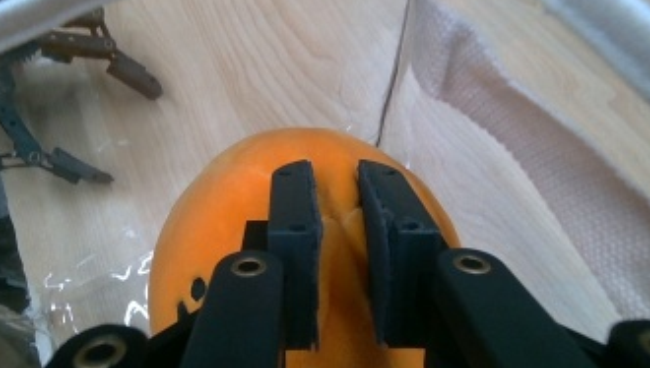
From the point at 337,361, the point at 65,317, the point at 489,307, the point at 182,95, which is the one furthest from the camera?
the point at 182,95

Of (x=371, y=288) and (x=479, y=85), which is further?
(x=479, y=85)

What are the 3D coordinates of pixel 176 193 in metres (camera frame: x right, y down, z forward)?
(-0.102, 0.007, 0.289)

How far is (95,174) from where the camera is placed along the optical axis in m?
0.274

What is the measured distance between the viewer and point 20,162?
0.254 meters

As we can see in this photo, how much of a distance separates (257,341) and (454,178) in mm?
255

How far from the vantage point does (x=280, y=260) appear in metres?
0.074

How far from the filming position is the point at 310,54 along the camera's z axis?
1.059 ft

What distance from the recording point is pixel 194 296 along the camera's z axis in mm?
97

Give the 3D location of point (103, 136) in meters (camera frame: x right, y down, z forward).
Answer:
(-0.164, -0.035, 0.304)

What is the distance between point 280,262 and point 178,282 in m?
0.048

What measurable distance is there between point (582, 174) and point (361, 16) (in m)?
0.250

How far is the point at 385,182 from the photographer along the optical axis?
94mm

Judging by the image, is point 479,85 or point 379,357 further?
point 479,85

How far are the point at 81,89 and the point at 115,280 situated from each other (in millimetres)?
153

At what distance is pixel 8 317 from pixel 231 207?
0.690 feet

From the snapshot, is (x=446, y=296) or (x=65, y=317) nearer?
(x=446, y=296)

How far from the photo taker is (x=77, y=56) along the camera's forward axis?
0.271m

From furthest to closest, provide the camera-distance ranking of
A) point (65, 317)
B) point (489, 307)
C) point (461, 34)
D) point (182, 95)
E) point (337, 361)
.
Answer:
1. point (182, 95)
2. point (65, 317)
3. point (461, 34)
4. point (337, 361)
5. point (489, 307)

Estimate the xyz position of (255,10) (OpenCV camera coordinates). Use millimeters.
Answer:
(-57, -140, 337)

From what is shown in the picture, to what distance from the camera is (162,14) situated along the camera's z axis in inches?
13.31

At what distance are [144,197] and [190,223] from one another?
0.638ft

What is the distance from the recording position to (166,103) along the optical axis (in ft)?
1.023
